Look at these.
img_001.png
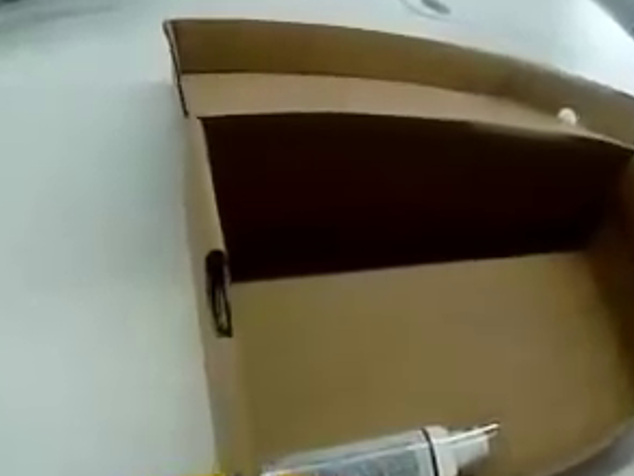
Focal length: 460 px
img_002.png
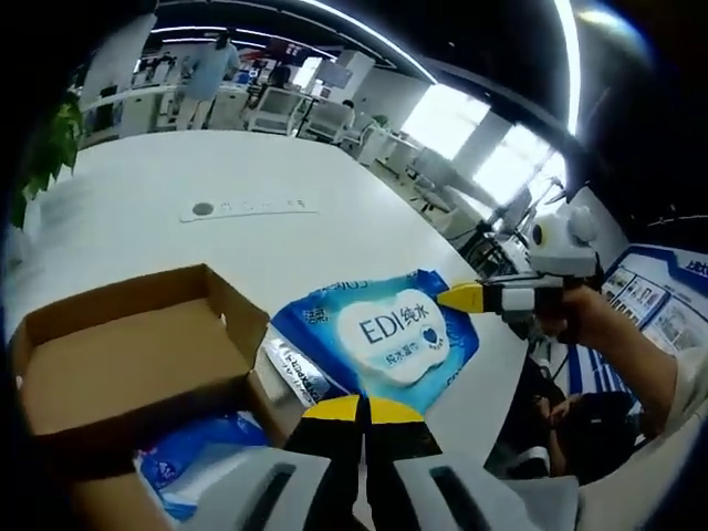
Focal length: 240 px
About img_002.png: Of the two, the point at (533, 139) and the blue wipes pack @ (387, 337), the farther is the point at (533, 139).
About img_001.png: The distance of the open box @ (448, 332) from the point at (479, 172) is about 8.9 cm.
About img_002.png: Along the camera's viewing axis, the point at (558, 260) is 16.6 cm out.
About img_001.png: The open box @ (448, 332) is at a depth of 24.2 cm.
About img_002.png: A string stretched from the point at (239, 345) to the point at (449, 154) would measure 475.4 cm.
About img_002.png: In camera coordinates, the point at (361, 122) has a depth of 285.8 cm.
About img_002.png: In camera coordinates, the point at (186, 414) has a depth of 11.0 cm.
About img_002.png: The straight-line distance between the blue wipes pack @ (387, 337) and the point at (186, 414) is 16.1 cm.
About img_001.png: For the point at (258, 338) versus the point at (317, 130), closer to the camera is the point at (317, 130).
